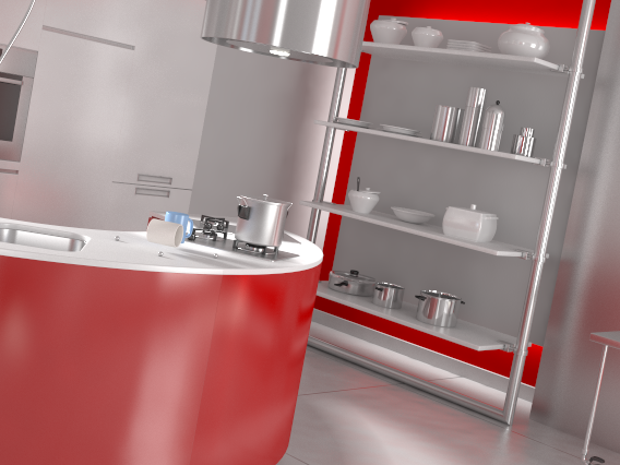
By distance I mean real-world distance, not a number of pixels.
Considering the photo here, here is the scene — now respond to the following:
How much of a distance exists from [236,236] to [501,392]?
114 inches

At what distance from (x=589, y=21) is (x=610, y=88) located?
405mm

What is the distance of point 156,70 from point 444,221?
6.26 feet

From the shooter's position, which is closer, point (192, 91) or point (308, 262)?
point (308, 262)

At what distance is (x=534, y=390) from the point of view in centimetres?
581

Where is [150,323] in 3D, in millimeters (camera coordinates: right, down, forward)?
(-490, 279, 3000)

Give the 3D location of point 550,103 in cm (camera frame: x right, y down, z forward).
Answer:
(138, -74, 550)

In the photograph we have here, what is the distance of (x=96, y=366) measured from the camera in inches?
116

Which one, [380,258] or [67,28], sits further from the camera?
[380,258]

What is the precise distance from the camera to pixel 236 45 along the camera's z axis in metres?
3.96

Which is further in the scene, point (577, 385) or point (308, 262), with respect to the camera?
point (577, 385)

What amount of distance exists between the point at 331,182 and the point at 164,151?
1530mm

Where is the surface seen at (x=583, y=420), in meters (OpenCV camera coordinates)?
(1.47, 1.01, 5.21)

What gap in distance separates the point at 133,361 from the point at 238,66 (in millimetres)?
3469

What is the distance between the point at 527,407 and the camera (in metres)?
5.68

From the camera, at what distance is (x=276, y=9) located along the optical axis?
355 cm

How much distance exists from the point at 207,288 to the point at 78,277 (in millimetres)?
432

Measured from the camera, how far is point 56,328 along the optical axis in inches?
113

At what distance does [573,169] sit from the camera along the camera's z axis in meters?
5.38

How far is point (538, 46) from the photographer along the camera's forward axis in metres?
5.17

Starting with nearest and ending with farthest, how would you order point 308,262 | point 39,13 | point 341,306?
point 308,262, point 39,13, point 341,306

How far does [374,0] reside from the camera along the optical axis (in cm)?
683

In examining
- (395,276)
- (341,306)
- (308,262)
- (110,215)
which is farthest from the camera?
(341,306)
